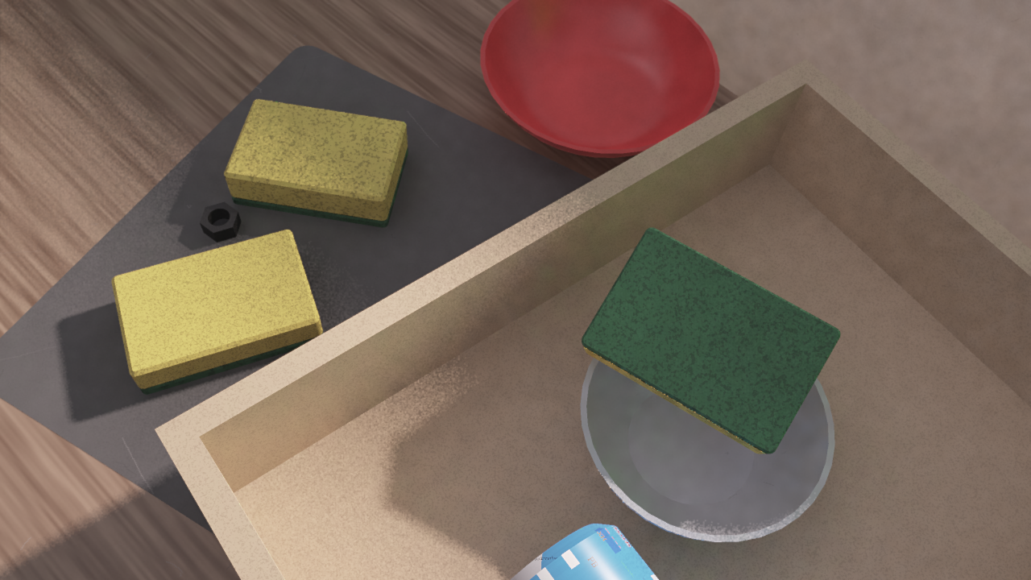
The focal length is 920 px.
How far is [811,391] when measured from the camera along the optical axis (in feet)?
1.507

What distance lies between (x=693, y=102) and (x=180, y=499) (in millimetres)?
376

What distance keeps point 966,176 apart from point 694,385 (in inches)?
23.20

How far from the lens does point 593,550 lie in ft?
1.227

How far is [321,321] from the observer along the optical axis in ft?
1.671

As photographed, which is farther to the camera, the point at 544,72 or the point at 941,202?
the point at 544,72

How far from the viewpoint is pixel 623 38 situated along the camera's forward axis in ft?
2.040

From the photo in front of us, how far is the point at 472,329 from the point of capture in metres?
0.487

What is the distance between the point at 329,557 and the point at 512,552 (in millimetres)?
87

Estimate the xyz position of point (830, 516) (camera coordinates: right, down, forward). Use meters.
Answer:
(0.159, 0.114, 0.464)

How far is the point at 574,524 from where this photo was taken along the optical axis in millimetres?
455

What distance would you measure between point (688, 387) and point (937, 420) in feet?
0.564

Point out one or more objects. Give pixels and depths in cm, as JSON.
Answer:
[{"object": "nut", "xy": [218, 214], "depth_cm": 53.7}]

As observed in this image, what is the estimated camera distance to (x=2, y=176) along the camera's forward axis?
0.548 metres

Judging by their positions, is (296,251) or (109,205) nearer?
(296,251)

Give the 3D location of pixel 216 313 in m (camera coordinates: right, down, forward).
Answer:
(-0.156, 0.012, 0.481)

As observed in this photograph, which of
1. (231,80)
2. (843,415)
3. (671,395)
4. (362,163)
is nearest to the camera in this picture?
(671,395)

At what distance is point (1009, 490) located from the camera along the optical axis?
1.565 feet
